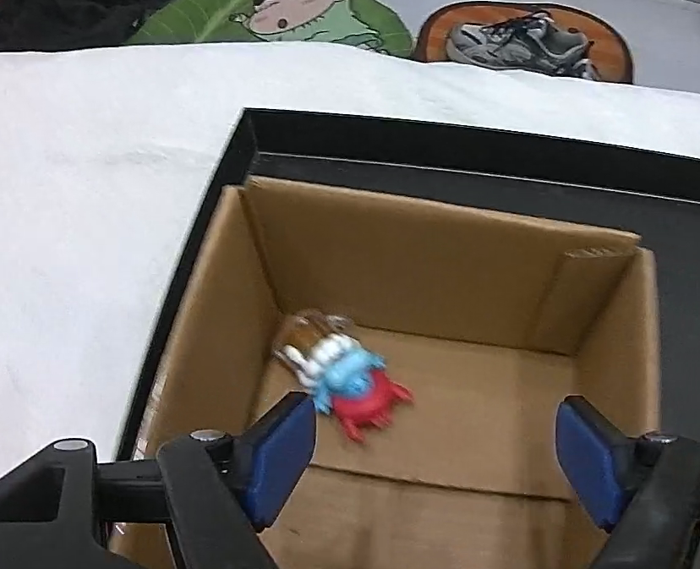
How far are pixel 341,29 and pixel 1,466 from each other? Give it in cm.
102.0 centimeters.
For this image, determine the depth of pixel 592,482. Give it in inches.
3.9 inches.
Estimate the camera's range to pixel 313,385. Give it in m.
0.272 meters.
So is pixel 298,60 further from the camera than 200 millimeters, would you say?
Yes.
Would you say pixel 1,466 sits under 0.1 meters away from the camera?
No.
